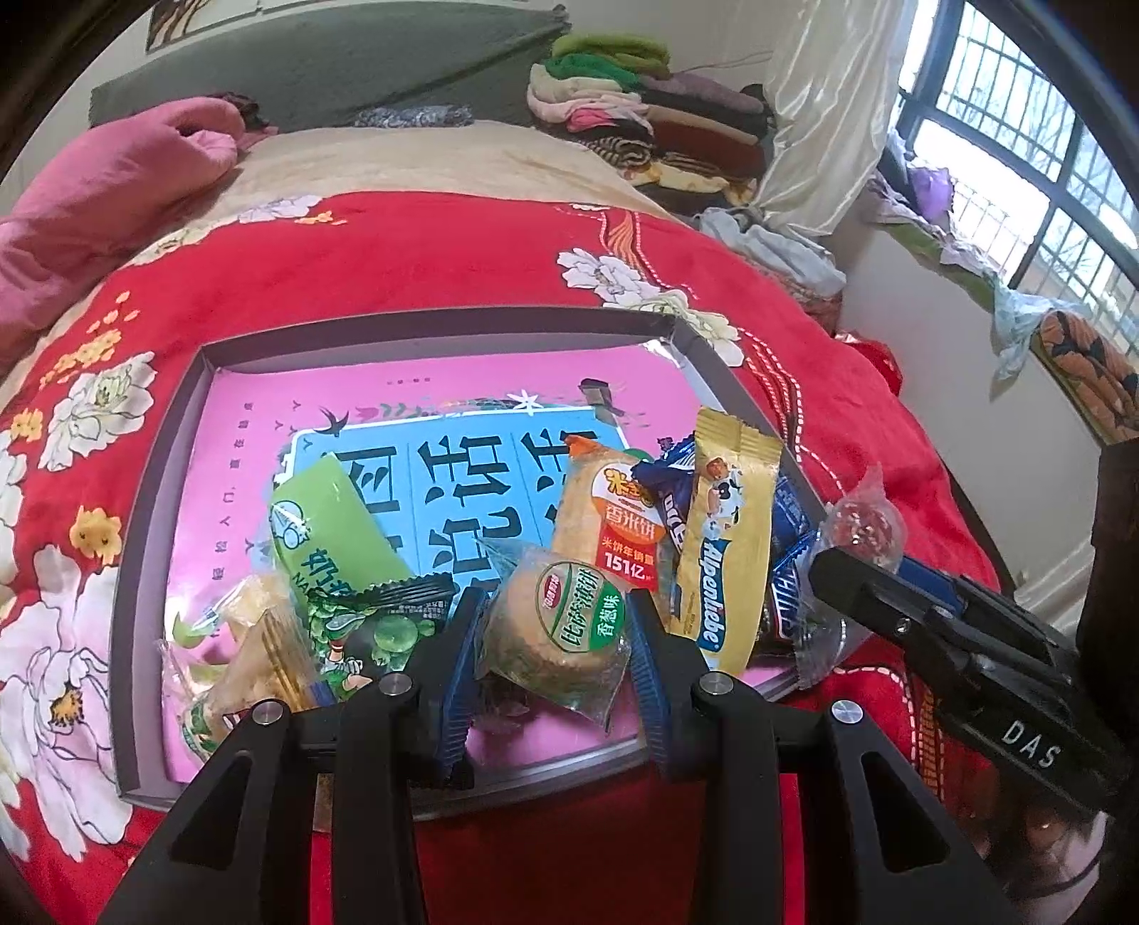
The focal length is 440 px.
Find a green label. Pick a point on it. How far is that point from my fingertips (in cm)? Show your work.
Where the fingertips would meet: at (560, 601), depth ≈ 13.1 cm
Green label: at (579, 605), depth ≈ 10.9 cm
Ahead = object depth − fingertip depth = 10.9 − 13.1 = -2.2 cm
Right of the fingertips ≈ 0.5 cm
Down from the fingertips ≈ -0.5 cm
Total distance = √(ahead² + right² + down²) = √((-2.2)² + 0.5² + (-0.5)²) = 2.3 cm
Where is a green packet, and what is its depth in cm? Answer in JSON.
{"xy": [329, 547], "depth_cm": 13.5}
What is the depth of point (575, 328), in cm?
25.8
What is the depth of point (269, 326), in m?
0.239
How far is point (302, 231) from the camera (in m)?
0.333
